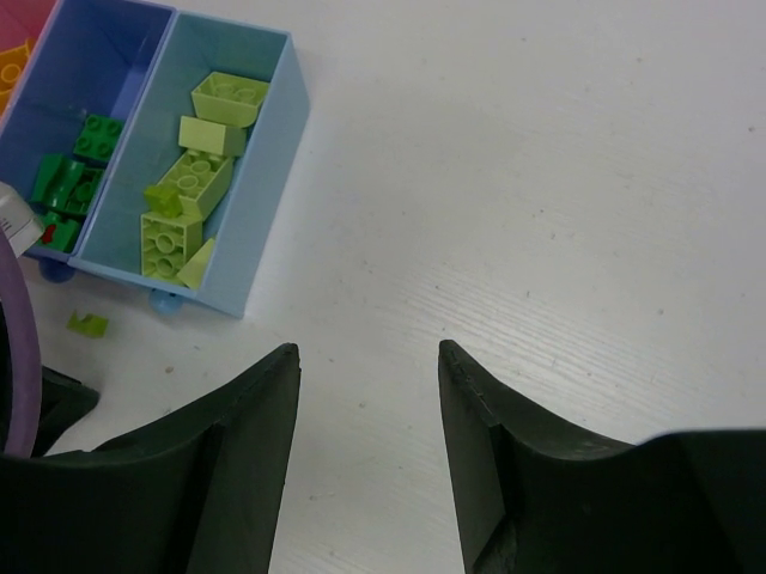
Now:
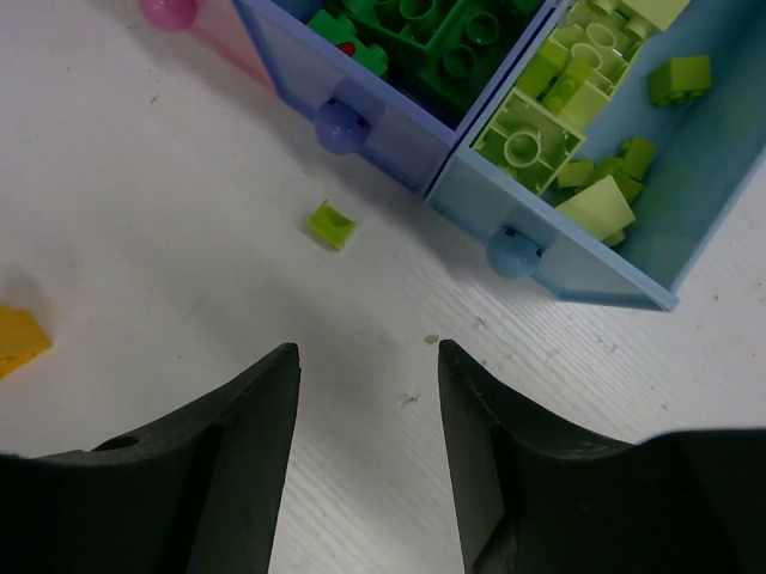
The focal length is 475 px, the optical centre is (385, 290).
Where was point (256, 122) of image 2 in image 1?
[38, 281]
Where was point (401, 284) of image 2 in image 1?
[143, 343]
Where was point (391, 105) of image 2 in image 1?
[34, 253]
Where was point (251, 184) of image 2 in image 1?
[42, 317]
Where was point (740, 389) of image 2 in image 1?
[376, 330]
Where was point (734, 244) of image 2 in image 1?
[340, 245]
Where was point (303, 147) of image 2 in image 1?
[67, 285]
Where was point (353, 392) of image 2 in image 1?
[130, 420]
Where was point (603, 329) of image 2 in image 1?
[274, 325]
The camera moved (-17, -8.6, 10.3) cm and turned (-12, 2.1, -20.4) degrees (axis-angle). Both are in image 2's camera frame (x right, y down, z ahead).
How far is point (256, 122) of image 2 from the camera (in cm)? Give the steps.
Same point in image 1: (38, 281)
Lens distortion: small
Without the rotation = (38, 281) rotated by (12, -2.1, 20.4) degrees = (36, 44)
Parallax in x = 36 − 256 = -220 px
Pixels from centre = 36 − 385 = -349 px
Depth = (focal length × move right − pixels from centre × move ahead) ÷ parallax = (475 × (-17) − (-349) × 10.3) ÷ (-220) = (-8075 − (-3594.7)) ÷ (-220) = -4480.3 ÷ (-220) = 20.4 cm
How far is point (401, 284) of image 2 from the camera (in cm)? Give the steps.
Same point in image 1: (143, 343)
Lens distortion: small
Without the rotation = (143, 343) rotated by (12, -2.1, 20.4) degrees = (131, 151)
Parallax in x = 131 − 401 = -270 px
Pixels from centre = 131 − 385 = -254 px
Depth = (focal length × move right − pixels from centre × move ahead) ÷ parallax = (475 × (-17) − (-254) × 10.3) ÷ (-270) = (-8075 − (-2616.2)) ÷ (-270) = -5458.8 ÷ (-270) = 20.2 cm
